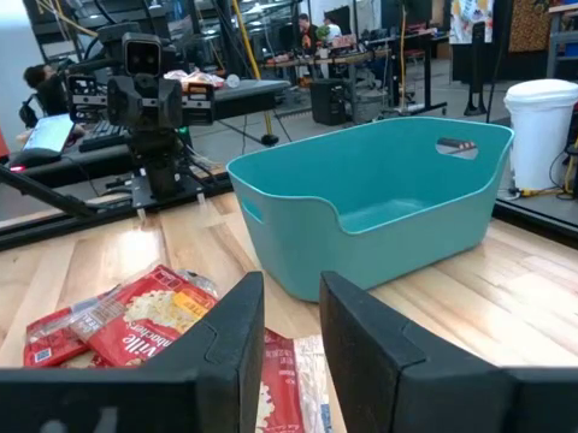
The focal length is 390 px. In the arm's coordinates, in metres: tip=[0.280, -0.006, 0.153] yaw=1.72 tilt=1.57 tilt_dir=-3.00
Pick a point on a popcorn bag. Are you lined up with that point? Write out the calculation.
Popcorn bag: at (134, 324)
Spot straight below the gripper: below the picture
Gap right in the picture: about -0.140 m
Gap up in the picture: about 0.185 m
Picture right, in the arm's axes = (cos(yaw), sin(yaw)) = (cos(1.72), sin(1.72)) = (-0.149, 0.989)
Picture up, in the arm's axes = (-sin(yaw), cos(yaw)) = (-0.989, -0.149)
Move = gap right * picture right + gap up * picture up = -0.140 * (-0.149, 0.989) + 0.185 * (-0.989, -0.149) = (-0.162, -0.166) m
Target = tip + move = (0.280, -0.006) + (-0.162, -0.166) = (0.118, -0.172) m
Length of the move = sqrt((-0.162)^2 + (-0.166)^2) = 0.232 m
Lined up (within 0.02 m)? 0.232 >= 0.02, so no
